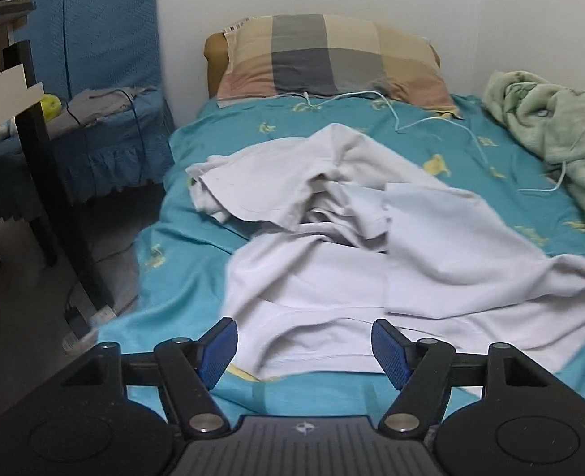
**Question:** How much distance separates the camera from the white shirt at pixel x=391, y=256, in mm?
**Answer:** 311 mm

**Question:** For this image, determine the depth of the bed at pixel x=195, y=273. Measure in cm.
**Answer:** 34.4 cm

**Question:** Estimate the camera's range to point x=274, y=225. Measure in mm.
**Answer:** 343 mm

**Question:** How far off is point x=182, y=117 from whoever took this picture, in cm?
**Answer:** 121.3 cm

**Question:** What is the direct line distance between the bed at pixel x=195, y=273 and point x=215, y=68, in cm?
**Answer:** 87.6 cm

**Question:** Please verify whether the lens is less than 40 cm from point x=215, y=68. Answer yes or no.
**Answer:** no

